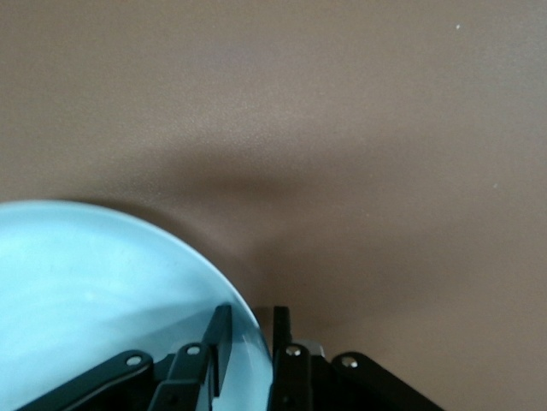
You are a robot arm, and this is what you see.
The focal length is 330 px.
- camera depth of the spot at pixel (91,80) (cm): 14.4
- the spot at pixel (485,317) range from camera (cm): 17.6
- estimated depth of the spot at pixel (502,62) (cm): 16.1
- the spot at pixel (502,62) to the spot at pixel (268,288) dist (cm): 16.0
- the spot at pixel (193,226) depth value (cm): 15.5
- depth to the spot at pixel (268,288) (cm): 16.2
